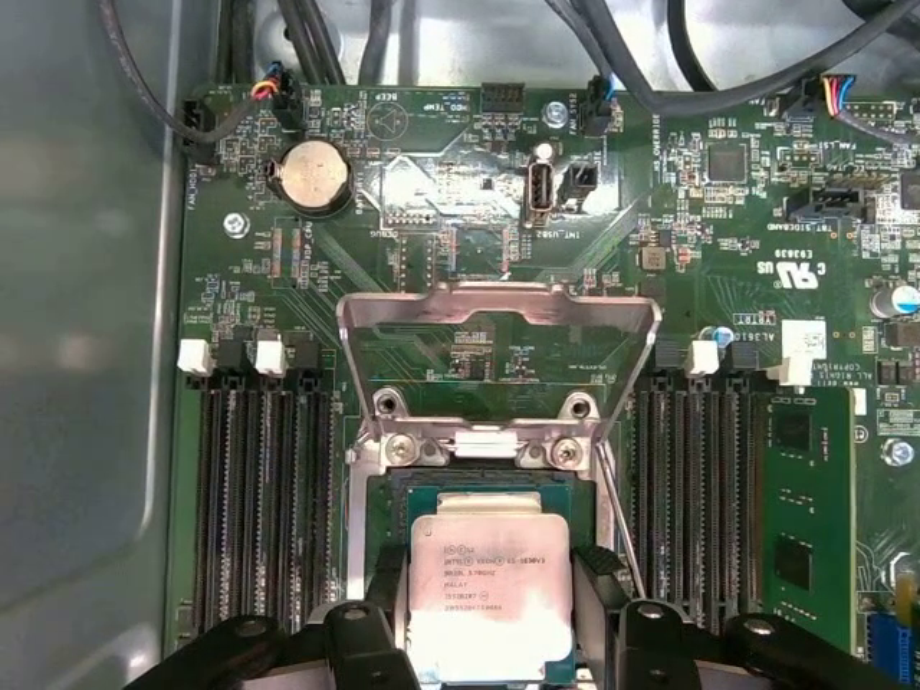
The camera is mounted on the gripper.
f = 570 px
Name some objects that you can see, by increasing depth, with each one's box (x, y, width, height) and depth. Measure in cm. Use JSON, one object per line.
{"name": "black cable", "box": [98, 0, 159, 144], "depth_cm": 13.2}
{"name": "black cable", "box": [575, 0, 345, 116], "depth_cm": 13.3}
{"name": "green motherboard", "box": [167, 85, 753, 569], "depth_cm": 14.8}
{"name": "black RAM slot", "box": [684, 392, 22, 235], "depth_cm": 16.1}
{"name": "black RAM slot", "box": [702, 392, 22, 242], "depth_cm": 16.1}
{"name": "black RAM slot", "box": [668, 391, 22, 217], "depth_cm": 16.1}
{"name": "black RAM slot", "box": [720, 392, 20, 229], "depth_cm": 16.1}
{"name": "black RAM slot", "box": [239, 391, 24, 224], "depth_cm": 16.2}
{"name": "metal CPU socket bracket", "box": [336, 282, 325, 316], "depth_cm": 16.2}
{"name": "black RAM slot", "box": [193, 391, 27, 243], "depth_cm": 16.2}
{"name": "black RAM slot", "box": [632, 391, 22, 194], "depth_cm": 16.2}
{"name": "black RAM slot", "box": [647, 391, 24, 208], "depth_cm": 16.3}
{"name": "black cable", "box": [667, 0, 49, 92], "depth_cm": 17.6}
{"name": "black cable", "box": [277, 0, 48, 85], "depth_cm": 18.2}
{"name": "black cable", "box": [299, 0, 47, 85], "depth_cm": 18.3}
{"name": "black cable", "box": [358, 0, 34, 85], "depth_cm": 18.7}
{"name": "black cable", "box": [214, 0, 20, 83], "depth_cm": 18.8}
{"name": "black cable", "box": [231, 0, 23, 83], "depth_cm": 18.8}

